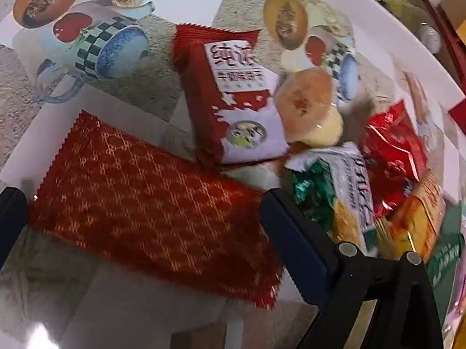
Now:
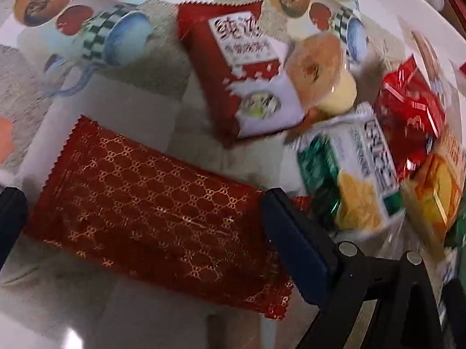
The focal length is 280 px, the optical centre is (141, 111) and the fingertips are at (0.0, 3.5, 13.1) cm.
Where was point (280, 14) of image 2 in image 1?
[276, 44]
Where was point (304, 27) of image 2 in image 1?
[298, 60]
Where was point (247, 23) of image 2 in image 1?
[243, 51]
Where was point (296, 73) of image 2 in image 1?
[284, 105]
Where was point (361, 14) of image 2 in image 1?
[356, 52]
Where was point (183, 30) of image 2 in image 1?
[179, 51]
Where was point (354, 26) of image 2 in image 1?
[347, 63]
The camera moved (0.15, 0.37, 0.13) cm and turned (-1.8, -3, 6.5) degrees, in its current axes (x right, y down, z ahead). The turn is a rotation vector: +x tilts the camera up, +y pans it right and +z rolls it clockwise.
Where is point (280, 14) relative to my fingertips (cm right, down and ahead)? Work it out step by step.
Same point in image 1: (276, 44)
Lens distortion: too large to triangulate
Estimated depth ≈ 16.6 cm
Right of the camera ≈ 9.5 cm
Down from the camera ≈ -6.7 cm
Offset = (right, down, depth) − fingertips = (9.5, -6.7, 16.6) − (0.0, 3.5, 13.1) = (9.5, -10.2, 3.5) cm
Between the fingers? no
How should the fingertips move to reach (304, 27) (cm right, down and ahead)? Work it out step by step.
Same point in image 1: (298, 60)
Lens distortion: too large to triangulate
Estimated depth ≈ 16.4 cm
Right of the camera ≈ 11.4 cm
Down from the camera ≈ -5.8 cm
Offset = (right, down, depth) − fingertips = (11.4, -5.8, 16.4) − (0.0, 3.5, 13.1) = (11.4, -9.3, 3.3) cm
Between the fingers? no
